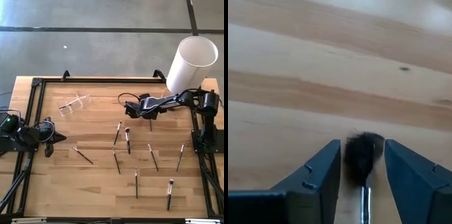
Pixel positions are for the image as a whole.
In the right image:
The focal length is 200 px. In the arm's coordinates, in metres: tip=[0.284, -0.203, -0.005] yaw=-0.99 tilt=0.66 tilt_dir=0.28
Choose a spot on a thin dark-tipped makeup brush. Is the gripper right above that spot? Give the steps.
Thin dark-tipped makeup brush: at (363, 156)
Spot straight below the gripper: (359, 149)
Error right in the image ~ 0.003 m
Error up in the image ~ -0.004 m
Image right, in the arm's axes = (cos(yaw), sin(yaw)) = (cos(-0.99), sin(-0.99)) = (0.549, -0.836)
Image up, in the arm's axes = (-sin(yaw), cos(yaw)) = (0.836, 0.549)
Move = error right * image right + error up * image up = 0.003 * (0.549, -0.836) + (-0.004) * (0.836, 0.549) = (-0.002, -0.005) m
Goal = tip + move = (0.284, -0.203) + (-0.002, -0.005) = (0.282, -0.208) m
Distance to move = sqrt((-0.002)**2 + (-0.005)**2) = 0.005 m
Lined up (within 0.02 m)? 0.005 < 0.02, so yes
